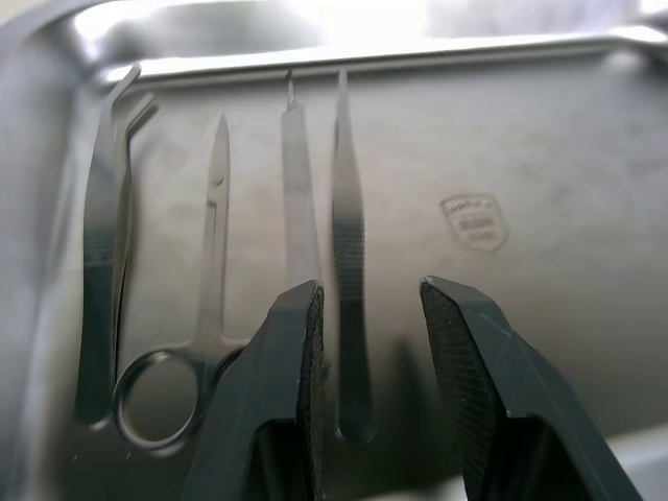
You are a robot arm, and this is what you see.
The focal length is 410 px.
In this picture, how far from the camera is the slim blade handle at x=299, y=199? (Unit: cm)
Around 12.9 centimeters

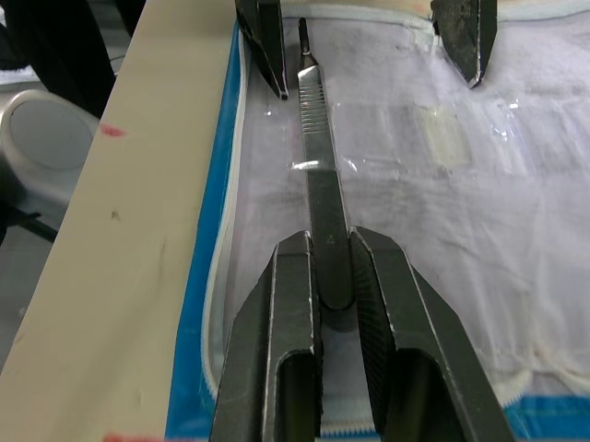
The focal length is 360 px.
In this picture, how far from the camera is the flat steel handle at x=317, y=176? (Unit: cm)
Around 12.0 centimeters

